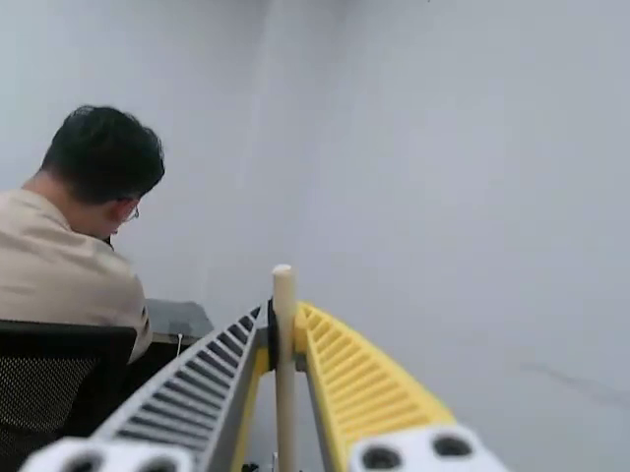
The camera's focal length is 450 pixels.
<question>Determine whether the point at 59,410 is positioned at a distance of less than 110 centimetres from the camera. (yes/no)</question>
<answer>Yes</answer>
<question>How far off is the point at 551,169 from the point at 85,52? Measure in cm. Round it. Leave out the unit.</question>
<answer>142</answer>
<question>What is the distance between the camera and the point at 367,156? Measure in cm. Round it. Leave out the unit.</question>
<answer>122</answer>
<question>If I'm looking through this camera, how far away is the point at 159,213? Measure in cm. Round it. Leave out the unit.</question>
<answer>159</answer>
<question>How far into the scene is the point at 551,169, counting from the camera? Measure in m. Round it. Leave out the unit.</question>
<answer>0.75</answer>
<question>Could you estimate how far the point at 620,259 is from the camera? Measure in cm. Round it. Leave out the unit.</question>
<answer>64</answer>
